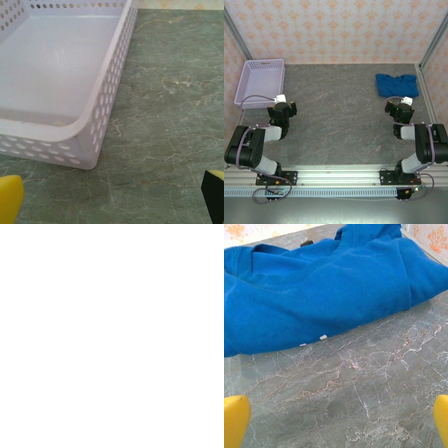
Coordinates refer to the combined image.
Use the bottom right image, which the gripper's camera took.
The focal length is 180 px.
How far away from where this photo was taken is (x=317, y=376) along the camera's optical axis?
17.1cm

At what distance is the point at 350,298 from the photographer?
0.172 metres

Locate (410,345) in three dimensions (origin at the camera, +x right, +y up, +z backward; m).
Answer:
(0.074, -0.009, -0.180)

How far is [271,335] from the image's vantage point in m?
0.171

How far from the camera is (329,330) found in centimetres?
18.0

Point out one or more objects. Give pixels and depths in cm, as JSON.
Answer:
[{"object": "t-shirt", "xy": [315, 289], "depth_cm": 17.4}]

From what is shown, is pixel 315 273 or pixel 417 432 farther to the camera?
pixel 315 273

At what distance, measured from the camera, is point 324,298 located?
0.563 feet

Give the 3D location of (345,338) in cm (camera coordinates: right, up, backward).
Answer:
(1.1, -0.3, -19.4)

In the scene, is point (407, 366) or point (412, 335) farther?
point (412, 335)

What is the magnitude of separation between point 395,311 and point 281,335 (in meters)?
0.118

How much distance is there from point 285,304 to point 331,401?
0.311 ft

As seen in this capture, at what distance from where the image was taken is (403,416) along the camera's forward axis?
0.141 m

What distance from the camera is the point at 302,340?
0.593 ft

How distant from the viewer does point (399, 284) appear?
0.176m

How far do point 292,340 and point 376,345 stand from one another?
0.082 m

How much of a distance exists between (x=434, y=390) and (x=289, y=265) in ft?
0.640

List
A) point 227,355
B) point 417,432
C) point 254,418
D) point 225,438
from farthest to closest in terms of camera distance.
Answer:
point 227,355 → point 254,418 → point 417,432 → point 225,438
